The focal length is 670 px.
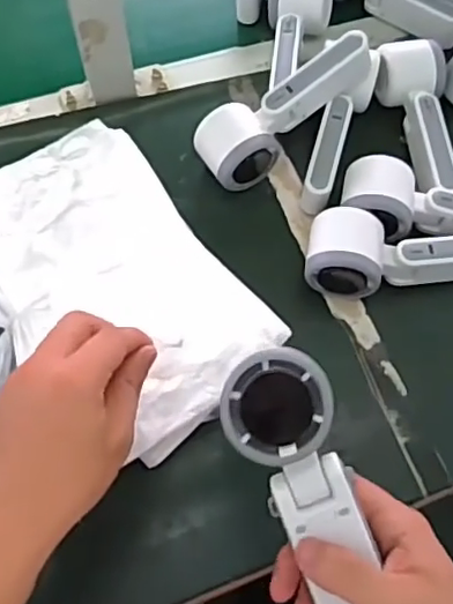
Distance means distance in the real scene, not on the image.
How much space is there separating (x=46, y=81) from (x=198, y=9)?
0.181 meters

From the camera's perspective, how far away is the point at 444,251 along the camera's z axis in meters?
0.510

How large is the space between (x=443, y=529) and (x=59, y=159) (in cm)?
88.4

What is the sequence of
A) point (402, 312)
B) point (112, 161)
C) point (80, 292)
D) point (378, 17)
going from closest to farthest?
1. point (80, 292)
2. point (112, 161)
3. point (402, 312)
4. point (378, 17)

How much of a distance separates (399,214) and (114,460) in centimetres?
29.4

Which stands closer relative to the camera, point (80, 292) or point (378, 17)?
point (80, 292)

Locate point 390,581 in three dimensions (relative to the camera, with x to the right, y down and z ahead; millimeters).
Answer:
(81, 136, 344)

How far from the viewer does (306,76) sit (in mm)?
531

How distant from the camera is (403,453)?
19.37 inches

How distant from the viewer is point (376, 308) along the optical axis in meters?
0.593

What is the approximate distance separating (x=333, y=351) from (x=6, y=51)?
0.445 metres

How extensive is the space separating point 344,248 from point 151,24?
0.351m

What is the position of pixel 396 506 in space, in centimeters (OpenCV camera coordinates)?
(9.4, 11.1, 38.0)

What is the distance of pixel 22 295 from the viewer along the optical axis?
47.9cm

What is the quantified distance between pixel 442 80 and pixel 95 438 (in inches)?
17.32

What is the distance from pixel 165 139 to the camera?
58.9cm

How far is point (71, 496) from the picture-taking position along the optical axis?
357 mm

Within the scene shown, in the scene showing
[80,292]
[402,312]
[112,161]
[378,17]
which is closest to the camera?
[80,292]

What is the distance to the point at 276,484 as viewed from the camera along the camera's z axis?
1.222 ft

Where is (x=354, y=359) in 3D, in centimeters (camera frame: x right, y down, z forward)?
(9.8, 4.4, 52.0)

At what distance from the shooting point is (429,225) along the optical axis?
21.67 inches

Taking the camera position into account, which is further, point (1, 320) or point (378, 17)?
point (378, 17)

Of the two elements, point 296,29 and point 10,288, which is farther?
point 296,29
